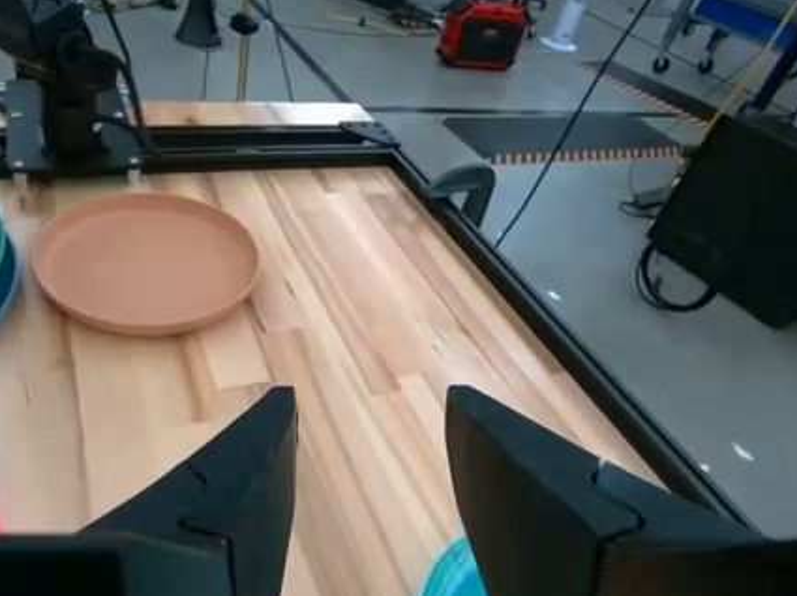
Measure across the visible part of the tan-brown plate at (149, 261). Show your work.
True size ≈ 18.8 cm
Edge pixels: (32, 264), (259, 264)
Apparent size = 259 − 32 = 227 px
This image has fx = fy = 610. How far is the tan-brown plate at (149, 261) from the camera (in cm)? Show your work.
Depth = focal length × true size / apparent size = 610 × 18.8 / 227 = 50.5 cm
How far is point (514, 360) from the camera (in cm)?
51.9
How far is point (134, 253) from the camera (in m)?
0.540
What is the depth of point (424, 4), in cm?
421.4
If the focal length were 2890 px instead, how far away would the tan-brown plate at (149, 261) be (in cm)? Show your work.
Depth = focal length × true size / apparent size = 2890 × 18.8 / 227 = 239.3 cm
